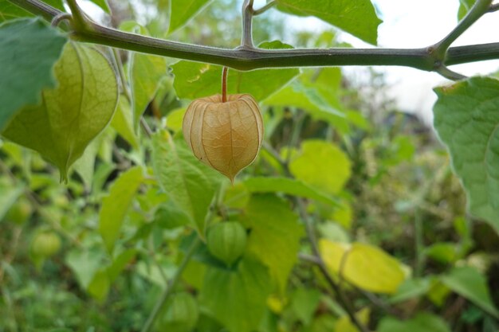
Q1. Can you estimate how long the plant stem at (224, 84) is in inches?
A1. Around 0.7 inches

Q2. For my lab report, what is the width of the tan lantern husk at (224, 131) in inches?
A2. Around 1.5 inches

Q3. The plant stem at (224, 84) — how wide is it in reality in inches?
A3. Around 0.1 inches

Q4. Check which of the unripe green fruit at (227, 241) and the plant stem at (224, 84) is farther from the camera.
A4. The unripe green fruit

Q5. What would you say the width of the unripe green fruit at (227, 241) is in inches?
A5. Around 1.1 inches

